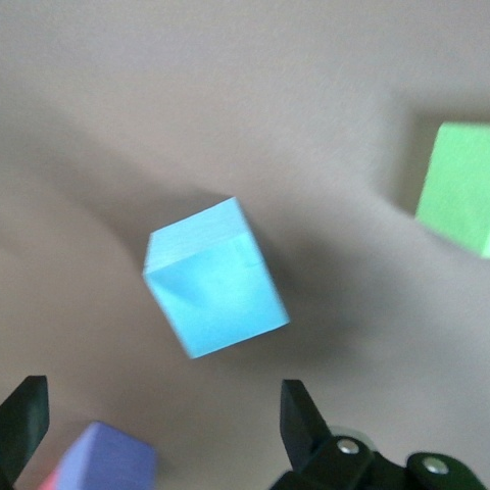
### After a 90-degree clockwise rotation of the image, is the green block at pixel [467, 198] positioned below or above the light blue block at pixel [208, 280]?
a) below
b) above
a

### Which side of the photo, bottom or top, should a crop start from so that the green block at pixel [467, 198] disappears before the light blue block at pixel [208, 280]?
a) bottom
b) top
b

### Would choosing the green block at pixel [467, 198] be an error if the request was for whichever of the green block at pixel [467, 198] and the purple block at pixel [106, 459] is further right in the image?
a) yes
b) no
b

### To push the purple block at pixel [106, 459] toward the light blue block at pixel [208, 280], should I put my hand on the left or right side of the purple block at pixel [106, 459], as seen from the camera?
a) left
b) right
a

### Which of the green block at pixel [467, 198] or the light blue block at pixel [208, 280] survives longer if the picture is cropped upward from its bottom?
a) the green block
b) the light blue block
a

